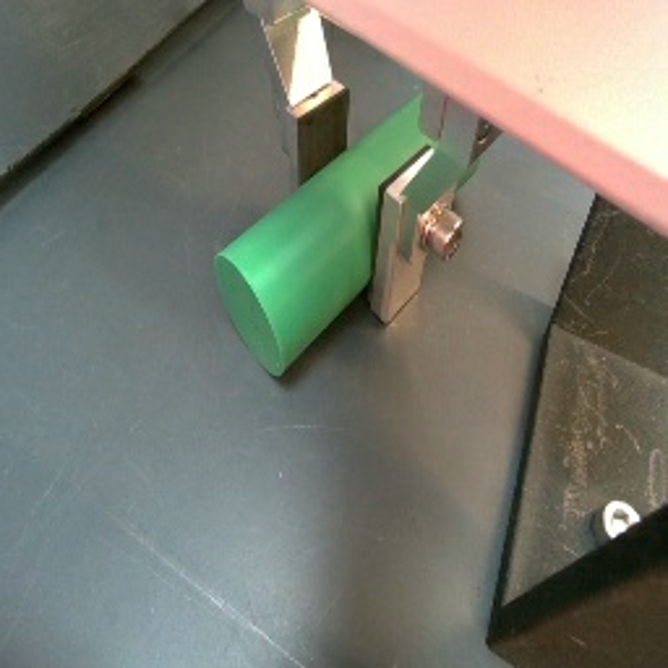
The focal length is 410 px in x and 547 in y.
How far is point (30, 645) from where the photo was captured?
9.8 cm

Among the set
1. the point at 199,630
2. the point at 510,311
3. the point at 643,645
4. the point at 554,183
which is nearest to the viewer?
the point at 643,645

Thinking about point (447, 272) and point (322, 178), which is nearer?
point (322, 178)

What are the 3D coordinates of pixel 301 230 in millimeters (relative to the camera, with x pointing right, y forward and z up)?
(-7, 115, 22)

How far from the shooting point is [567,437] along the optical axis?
11.5cm

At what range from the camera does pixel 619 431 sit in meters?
0.116

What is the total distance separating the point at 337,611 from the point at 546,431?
69mm

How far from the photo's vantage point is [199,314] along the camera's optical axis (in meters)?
0.141

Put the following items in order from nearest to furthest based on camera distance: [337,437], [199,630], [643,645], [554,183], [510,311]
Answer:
[643,645] < [199,630] < [337,437] < [510,311] < [554,183]

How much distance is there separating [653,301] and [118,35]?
9.18 inches

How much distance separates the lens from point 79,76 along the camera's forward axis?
7.14 inches

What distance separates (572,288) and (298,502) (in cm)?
9.9

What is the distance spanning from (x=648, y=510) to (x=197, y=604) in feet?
0.387

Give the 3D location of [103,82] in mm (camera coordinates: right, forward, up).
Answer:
(-104, 188, 89)

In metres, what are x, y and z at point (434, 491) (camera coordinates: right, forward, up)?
(0.031, 0.115, -0.033)

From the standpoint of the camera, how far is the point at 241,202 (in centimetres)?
16.7

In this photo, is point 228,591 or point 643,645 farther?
point 228,591

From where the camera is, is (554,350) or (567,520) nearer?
(567,520)

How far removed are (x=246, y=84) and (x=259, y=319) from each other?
0.131m

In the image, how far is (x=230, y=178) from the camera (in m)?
0.173

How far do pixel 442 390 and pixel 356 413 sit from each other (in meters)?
0.028

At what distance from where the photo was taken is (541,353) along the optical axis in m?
0.133

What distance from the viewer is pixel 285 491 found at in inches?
4.51
